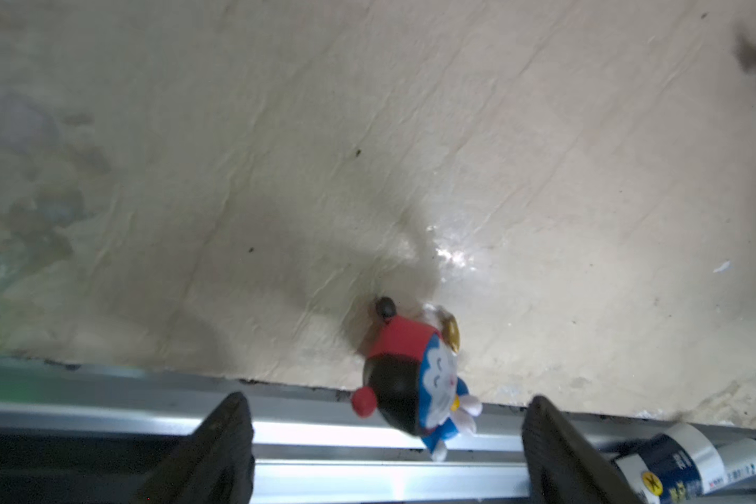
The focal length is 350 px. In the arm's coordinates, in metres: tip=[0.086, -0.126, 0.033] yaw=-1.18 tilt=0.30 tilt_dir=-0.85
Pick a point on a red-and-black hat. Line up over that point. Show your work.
Red-and-black hat: at (410, 375)
Where the gripper would land: (389, 411)
Gap right in the picture ≈ 0.007 m
Gap up in the picture ≈ 0.008 m
Picture right, in the arm's axes = (cos(yaw), sin(yaw)) = (cos(-1.18), sin(-1.18)) = (0.381, -0.925)
Picture up, in the arm's axes = (-sin(yaw), cos(yaw)) = (0.925, 0.381)
Move = gap right × picture right + gap up × picture up = 0.007 × (0.381, -0.925) + 0.008 × (0.925, 0.381) = (0.010, -0.003) m
Target = tip + move = (0.086, -0.126) + (0.010, -0.003) = (0.096, -0.129) m
Length of the move = √(0.010² + (-0.003)²) = 0.010 m
Lined up already (within 0.02 m)? 0.010 < 0.02, so yes
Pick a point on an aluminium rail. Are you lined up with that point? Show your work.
Aluminium rail: at (73, 403)
Where the gripper would land: (389, 411)
Gap right in the picture ≈ -0.084 m
Gap up in the picture ≈ -0.001 m
Picture right, in the arm's axes = (cos(yaw), sin(yaw)) = (cos(-1.18), sin(-1.18)) = (0.381, -0.925)
Picture up, in the arm's axes = (-sin(yaw), cos(yaw)) = (0.925, 0.381)
Move = gap right × picture right + gap up × picture up = -0.084 × (0.381, -0.925) + (-0.001) × (0.925, 0.381) = (-0.033, 0.077) m
Target = tip + move = (0.086, -0.126) + (-0.033, 0.077) = (0.053, -0.049) m
Length of the move = √((-0.033)² + 0.077²) = 0.084 m
Lined up (within 0.02 m)? 0.084 ≥ 0.02, so no
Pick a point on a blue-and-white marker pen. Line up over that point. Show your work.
Blue-and-white marker pen: at (697, 462)
Where the gripper would land: (389, 411)
Gap right in the picture ≈ 0.163 m
Gap up in the picture ≈ -0.091 m
Picture right, in the arm's axes = (cos(yaw), sin(yaw)) = (cos(-1.18), sin(-1.18)) = (0.381, -0.925)
Picture up, in the arm's axes = (-sin(yaw), cos(yaw)) = (0.925, 0.381)
Move = gap right × picture right + gap up × picture up = 0.163 × (0.381, -0.925) + (-0.091) × (0.925, 0.381) = (-0.022, -0.185) m
Target = tip + move = (0.086, -0.126) + (-0.022, -0.185) = (0.064, -0.311) m
Length of the move = √((-0.022)² + (-0.185)²) = 0.186 m
Lined up already (within 0.02 m)? 0.186 ≥ 0.02, so no
